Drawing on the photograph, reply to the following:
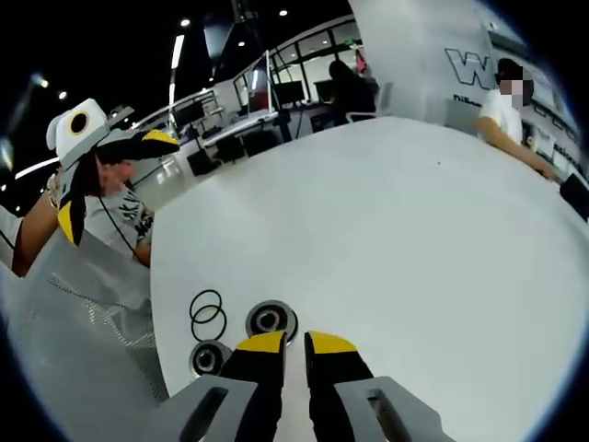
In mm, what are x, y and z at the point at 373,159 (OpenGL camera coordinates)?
(165, 160, -377)

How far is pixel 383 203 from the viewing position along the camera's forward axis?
25.4cm

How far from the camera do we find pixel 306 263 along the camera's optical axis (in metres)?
0.20

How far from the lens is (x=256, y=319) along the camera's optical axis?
5.67 inches

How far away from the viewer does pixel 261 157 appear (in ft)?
1.78

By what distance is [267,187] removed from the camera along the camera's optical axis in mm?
365

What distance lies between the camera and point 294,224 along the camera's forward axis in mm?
259

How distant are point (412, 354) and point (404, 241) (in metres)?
0.13

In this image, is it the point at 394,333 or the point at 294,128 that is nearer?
the point at 394,333

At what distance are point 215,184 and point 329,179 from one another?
293 mm

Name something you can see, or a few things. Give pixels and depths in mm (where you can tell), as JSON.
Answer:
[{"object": "wheel", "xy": [271, 319], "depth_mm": 142}, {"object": "rings", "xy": [207, 314]}]

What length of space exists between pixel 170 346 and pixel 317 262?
0.19m

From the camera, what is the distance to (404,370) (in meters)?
0.10

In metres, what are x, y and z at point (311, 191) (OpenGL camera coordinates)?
(0.024, 0.069, -0.316)

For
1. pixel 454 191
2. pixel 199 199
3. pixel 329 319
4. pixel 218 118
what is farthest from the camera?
pixel 218 118

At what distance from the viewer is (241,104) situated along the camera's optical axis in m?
4.37

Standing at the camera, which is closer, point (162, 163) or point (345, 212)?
point (345, 212)

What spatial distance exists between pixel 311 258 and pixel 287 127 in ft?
2.19
